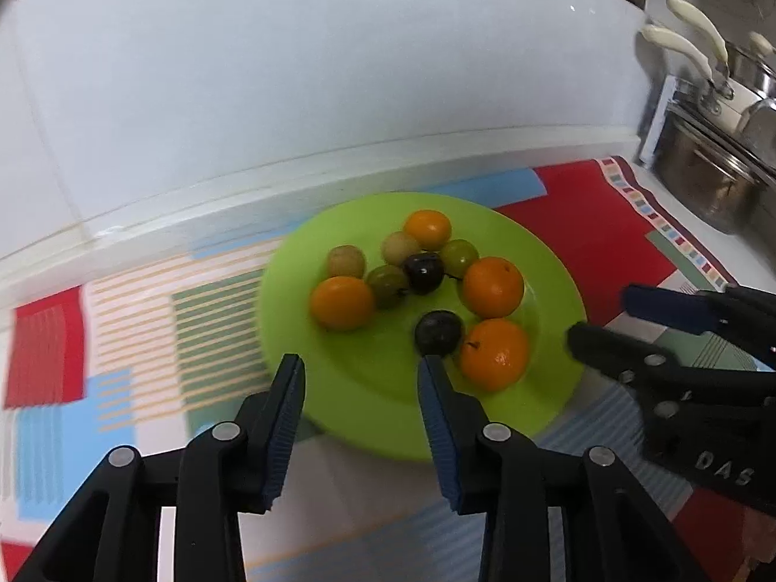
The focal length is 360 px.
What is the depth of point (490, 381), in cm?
17.9
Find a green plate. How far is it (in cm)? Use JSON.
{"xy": [360, 373], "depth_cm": 19.9}
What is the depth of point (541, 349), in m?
0.202
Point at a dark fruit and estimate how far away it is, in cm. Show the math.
Position in the image: (439, 331)
Opposite edges: (414, 333), (462, 333)
Size in pixels = 462 - 414 = 48 px
True size ≈ 2.8 cm
Distance from the camera = focal length * true size / size in pixels = 360 * 2.8 / 48 = 21.0 cm
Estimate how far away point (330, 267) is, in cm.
23.7
